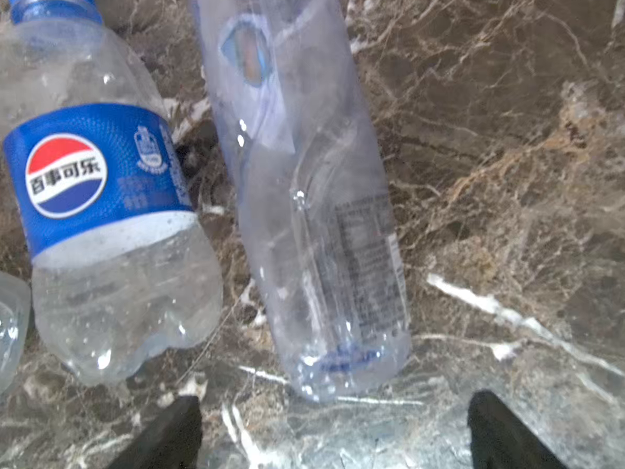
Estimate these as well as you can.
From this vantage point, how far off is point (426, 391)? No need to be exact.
156 mm

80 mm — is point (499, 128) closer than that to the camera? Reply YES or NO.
NO

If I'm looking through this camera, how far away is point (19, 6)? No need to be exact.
143 mm

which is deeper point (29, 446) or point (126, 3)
point (29, 446)

